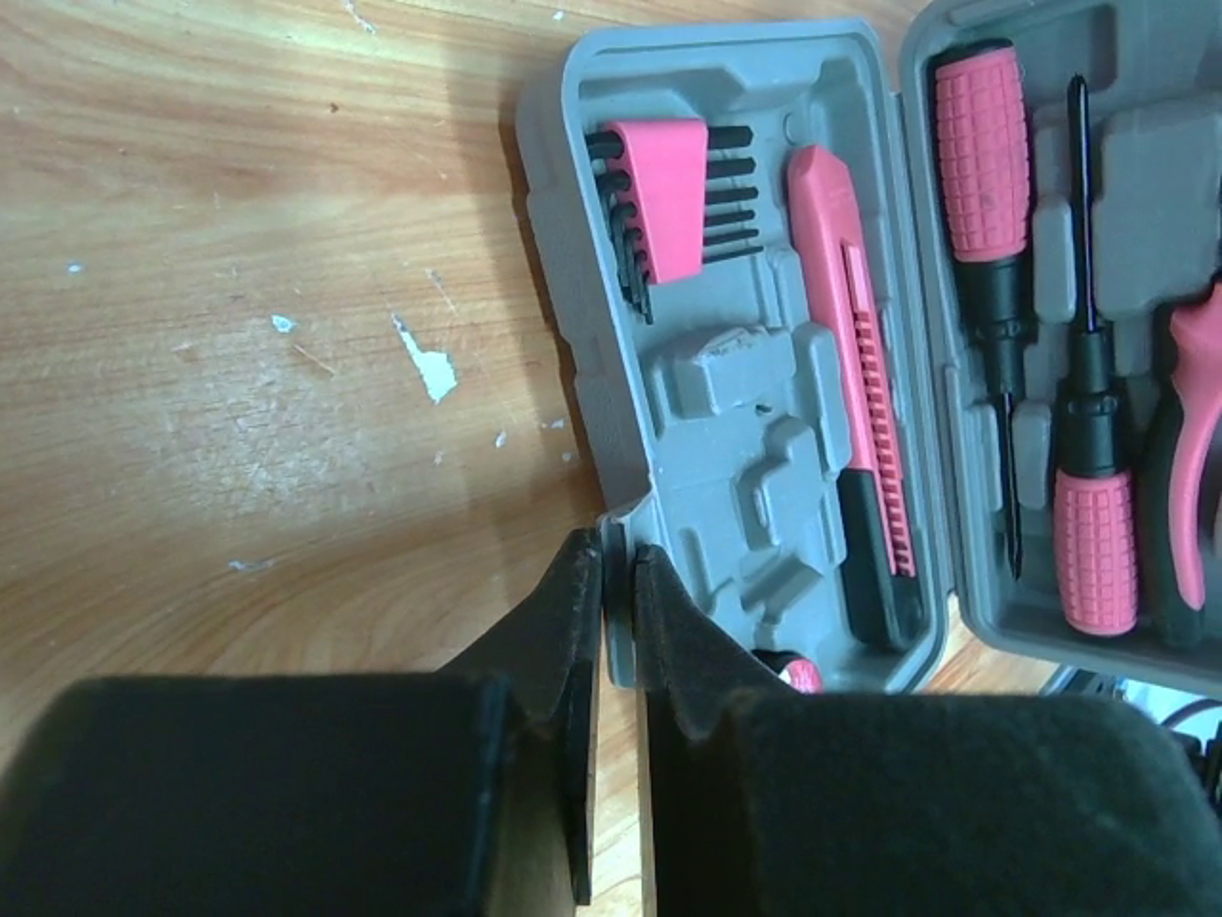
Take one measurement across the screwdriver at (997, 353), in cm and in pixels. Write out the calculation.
Physical size ~ 16.8 cm
Opposite edges: (975, 45), (1013, 573)
Size in pixels = sqrt((1013 - 975)**2 + (573 - 45)**2) = 529 px
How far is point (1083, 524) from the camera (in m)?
0.235
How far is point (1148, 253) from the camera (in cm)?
19.7
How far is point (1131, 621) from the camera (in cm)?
24.7
